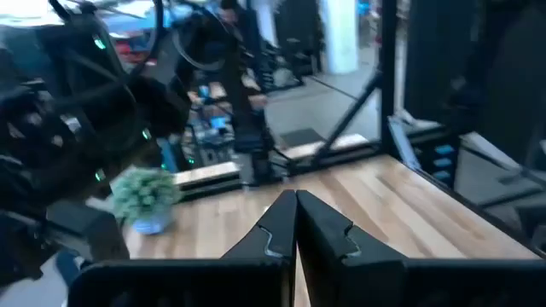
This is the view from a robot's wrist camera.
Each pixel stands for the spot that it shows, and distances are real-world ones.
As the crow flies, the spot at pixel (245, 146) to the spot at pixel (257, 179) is 10 centimeters.
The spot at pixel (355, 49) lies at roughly 534 centimeters from the camera.
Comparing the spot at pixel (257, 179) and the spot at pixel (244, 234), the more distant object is the spot at pixel (257, 179).
